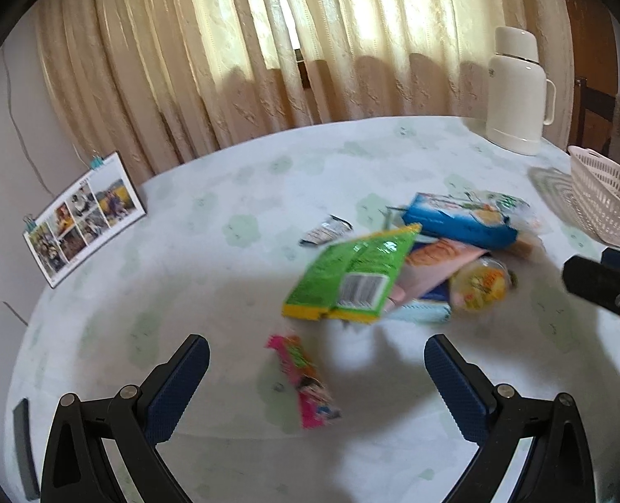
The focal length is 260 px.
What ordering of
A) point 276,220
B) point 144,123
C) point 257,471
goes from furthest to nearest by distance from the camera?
point 144,123, point 276,220, point 257,471

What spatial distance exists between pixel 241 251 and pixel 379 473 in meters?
0.233

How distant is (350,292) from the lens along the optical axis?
0.154 meters

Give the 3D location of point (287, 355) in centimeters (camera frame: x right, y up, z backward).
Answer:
(-1.4, -6.5, -15.0)

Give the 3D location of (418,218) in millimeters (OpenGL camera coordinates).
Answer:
(88, 28, -193)

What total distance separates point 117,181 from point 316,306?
0.445 metres

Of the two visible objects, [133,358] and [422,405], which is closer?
[422,405]

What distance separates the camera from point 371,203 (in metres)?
0.276

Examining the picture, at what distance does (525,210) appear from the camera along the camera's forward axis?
0.190 meters

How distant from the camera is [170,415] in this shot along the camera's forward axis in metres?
0.065

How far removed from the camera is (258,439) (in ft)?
0.413

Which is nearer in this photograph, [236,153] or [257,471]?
[257,471]

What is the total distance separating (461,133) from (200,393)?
22.01 inches

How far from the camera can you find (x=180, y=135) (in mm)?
789

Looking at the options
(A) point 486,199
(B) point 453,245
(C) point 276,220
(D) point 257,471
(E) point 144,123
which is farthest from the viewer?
(E) point 144,123

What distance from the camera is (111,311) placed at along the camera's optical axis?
239 mm

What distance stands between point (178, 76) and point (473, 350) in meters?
0.999

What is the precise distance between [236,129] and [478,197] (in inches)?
33.89

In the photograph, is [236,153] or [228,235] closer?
[228,235]

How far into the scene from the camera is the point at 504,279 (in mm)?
139

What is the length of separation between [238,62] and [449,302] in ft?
3.109

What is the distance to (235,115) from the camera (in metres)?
0.814

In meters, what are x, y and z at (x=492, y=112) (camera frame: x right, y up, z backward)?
(0.330, 0.261, -0.328)
